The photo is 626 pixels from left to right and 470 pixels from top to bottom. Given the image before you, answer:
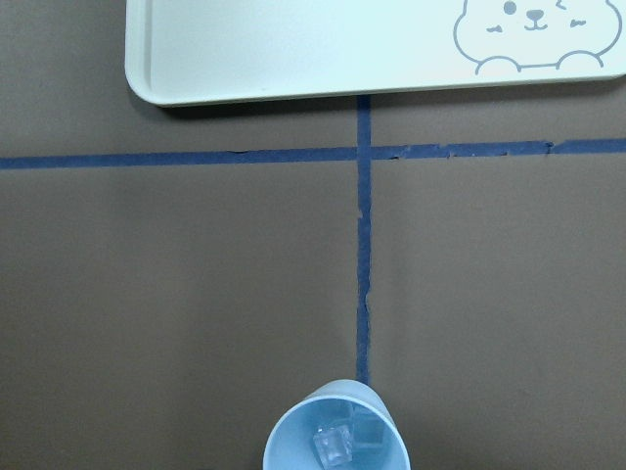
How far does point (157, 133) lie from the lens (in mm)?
353

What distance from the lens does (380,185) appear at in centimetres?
32.6

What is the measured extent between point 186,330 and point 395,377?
0.512ft

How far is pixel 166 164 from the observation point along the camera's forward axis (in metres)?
0.350

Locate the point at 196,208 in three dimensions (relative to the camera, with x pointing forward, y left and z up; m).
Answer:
(0.344, 0.090, 0.019)

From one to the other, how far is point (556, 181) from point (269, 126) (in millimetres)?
207

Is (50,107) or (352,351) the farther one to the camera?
(50,107)

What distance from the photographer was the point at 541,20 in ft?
1.044

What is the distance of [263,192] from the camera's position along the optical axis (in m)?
0.337

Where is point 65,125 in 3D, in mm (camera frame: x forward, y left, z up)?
(365, 201, 87)

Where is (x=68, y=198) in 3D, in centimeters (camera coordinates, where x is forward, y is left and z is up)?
(35.9, 19.5, 2.8)

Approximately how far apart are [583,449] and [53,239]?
0.411 metres

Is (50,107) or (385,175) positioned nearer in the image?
(385,175)

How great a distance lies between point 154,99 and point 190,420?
242 millimetres

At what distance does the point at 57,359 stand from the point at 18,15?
0.947ft

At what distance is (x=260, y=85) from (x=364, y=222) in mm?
130

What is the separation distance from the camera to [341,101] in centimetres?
33.6

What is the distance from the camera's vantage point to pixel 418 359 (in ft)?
1.025

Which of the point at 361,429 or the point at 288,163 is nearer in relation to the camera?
the point at 361,429

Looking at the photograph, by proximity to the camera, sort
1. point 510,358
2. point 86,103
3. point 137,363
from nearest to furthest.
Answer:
point 510,358 → point 137,363 → point 86,103

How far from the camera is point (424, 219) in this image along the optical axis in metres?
0.319

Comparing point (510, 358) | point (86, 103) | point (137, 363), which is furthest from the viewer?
point (86, 103)

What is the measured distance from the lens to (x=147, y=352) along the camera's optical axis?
0.340 metres
